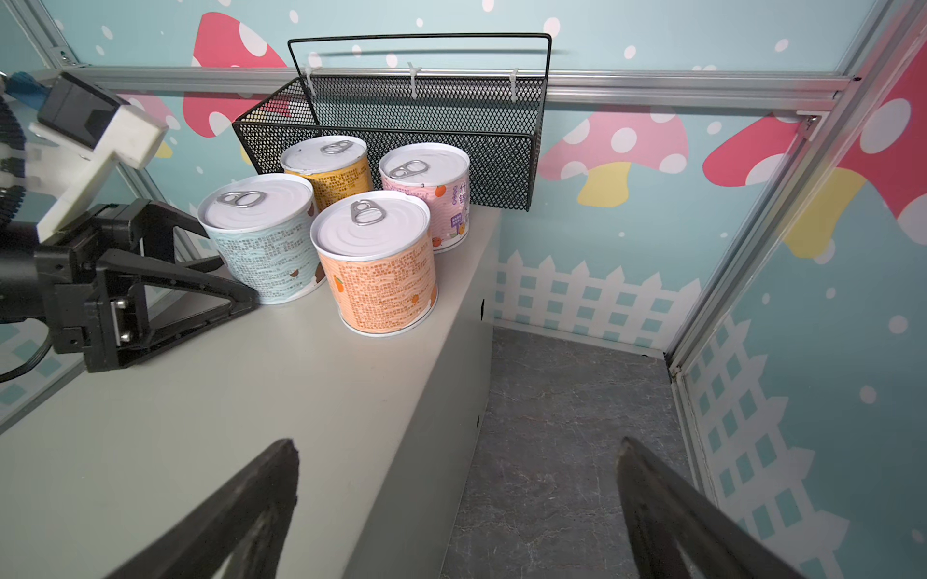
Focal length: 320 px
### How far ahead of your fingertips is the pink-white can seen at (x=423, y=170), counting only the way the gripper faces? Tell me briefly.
Still 20.5 cm.

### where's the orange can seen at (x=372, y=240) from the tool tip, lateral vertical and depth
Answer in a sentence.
Shift 4.8 cm left, 1.8 cm up and 12.3 cm forward.

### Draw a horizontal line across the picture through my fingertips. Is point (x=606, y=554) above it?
No.

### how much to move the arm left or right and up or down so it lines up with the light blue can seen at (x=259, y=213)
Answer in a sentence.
Move 12.9 cm left and 2.5 cm up.

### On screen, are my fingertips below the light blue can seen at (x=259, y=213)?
Yes.

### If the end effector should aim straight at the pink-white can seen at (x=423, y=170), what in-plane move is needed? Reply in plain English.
2.3 cm left and 4.2 cm up to line up with the pink-white can seen at (x=423, y=170).

